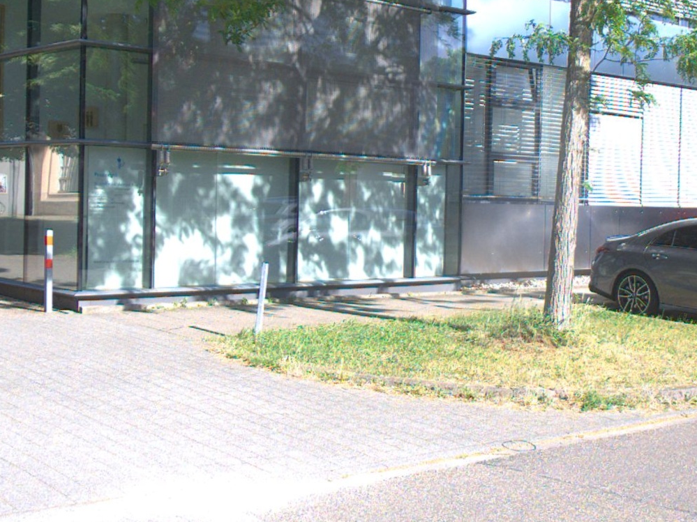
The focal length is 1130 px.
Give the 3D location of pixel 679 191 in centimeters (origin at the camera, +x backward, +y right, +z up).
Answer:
(-2166, 640, 129)

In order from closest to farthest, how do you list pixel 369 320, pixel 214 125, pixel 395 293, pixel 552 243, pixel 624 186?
pixel 552 243, pixel 369 320, pixel 214 125, pixel 395 293, pixel 624 186

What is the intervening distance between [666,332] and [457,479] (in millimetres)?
6889

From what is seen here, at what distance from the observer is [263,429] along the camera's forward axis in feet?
26.2

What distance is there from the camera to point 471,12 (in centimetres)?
1682

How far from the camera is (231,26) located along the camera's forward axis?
1351 cm

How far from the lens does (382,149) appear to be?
15.7 m

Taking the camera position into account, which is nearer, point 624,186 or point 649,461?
point 649,461

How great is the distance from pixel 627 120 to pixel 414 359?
456 inches

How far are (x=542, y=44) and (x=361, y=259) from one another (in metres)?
5.65

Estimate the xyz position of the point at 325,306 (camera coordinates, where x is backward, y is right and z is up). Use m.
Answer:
(-14.39, -0.29, -0.55)

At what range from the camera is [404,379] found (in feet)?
31.6

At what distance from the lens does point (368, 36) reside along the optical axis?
50.4 ft

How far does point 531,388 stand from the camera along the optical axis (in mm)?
9416

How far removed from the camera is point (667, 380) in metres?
10.1

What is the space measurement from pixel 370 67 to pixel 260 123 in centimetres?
201

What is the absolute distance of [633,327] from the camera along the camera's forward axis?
43.7ft

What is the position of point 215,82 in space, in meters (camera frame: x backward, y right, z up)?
(-13.75, -1.63, 2.08)

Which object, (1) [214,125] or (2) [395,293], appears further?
(2) [395,293]

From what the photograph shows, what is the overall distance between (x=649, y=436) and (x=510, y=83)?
11.2m

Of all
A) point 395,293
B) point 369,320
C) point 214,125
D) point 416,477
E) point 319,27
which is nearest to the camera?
point 416,477

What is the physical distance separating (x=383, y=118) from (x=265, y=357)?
6176mm

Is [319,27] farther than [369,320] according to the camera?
Yes
